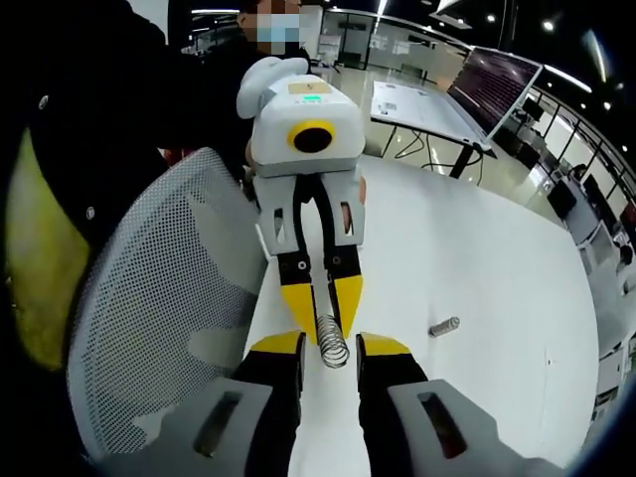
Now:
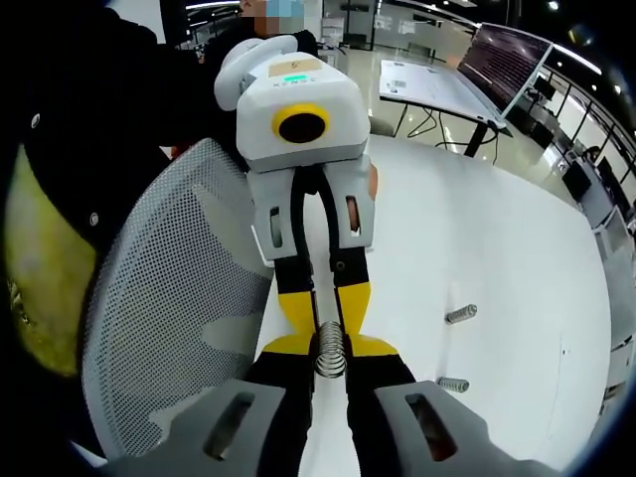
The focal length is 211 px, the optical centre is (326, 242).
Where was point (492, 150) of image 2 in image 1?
[477, 171]
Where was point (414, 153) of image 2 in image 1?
[401, 173]
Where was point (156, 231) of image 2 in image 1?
[151, 233]
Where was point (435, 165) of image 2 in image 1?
[421, 185]
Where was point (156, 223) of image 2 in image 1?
[150, 225]
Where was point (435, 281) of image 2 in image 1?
[419, 296]
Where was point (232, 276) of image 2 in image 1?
[219, 286]
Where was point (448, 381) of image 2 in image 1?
hidden
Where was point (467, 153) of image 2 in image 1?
[452, 174]
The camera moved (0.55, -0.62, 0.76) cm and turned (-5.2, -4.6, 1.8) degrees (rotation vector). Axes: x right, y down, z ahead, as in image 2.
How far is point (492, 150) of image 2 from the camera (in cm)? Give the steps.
Match in image 1: (477, 171)
Lens distortion: too large to triangulate
Depth by eye ≈ 173.0 cm
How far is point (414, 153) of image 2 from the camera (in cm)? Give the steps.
Match in image 1: (401, 173)
Lens distortion: too large to triangulate
Depth by eye ≈ 40.8 cm
